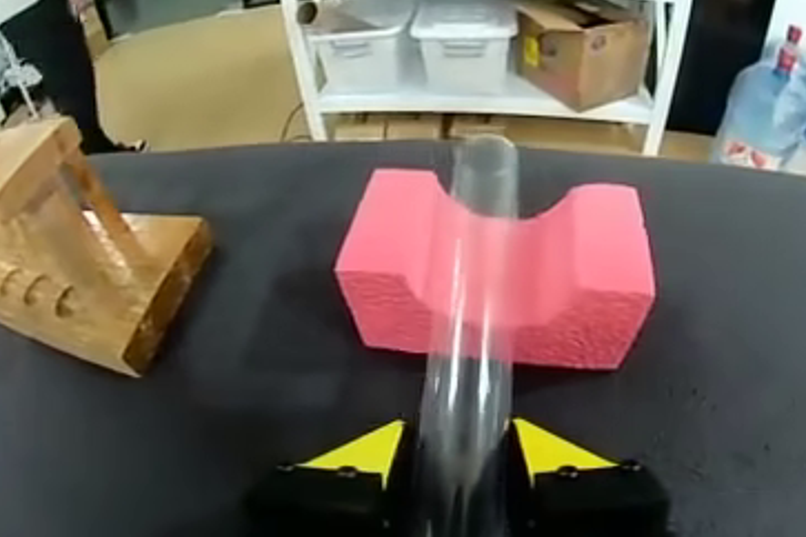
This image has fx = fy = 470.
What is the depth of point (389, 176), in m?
0.139
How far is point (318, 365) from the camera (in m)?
0.140
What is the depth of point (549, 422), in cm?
12.8
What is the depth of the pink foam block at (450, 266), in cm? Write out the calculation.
Real size ≈ 8.1 cm
Endpoints: (338, 259), (653, 280)
Apparent size = √((653 − 338)² + (280 − 259)²) = 316 px
Depth = focal length × real size ÷ apparent size = 470 × 8.1 ÷ 316 = 12.0 cm
